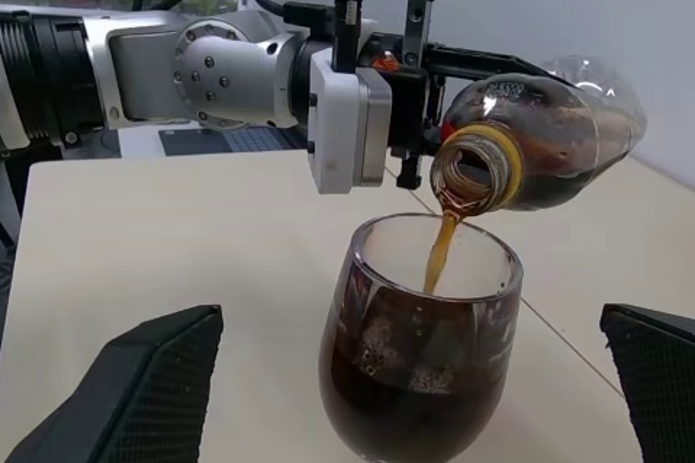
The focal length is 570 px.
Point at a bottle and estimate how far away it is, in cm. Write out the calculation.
Position in the image: (517, 137)
Endpoints: (518, 74), (552, 206)
Size in the image = sqrt((552 - 518)^2 + (206 - 74)^2) = 136 px
Real size ≈ 5.4 cm
Distance = focal length * real size / size in the image = 570 * 5.4 / 136 = 22.6 cm
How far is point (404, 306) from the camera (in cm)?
18.1
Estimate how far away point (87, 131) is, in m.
0.303
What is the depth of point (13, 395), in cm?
35.0
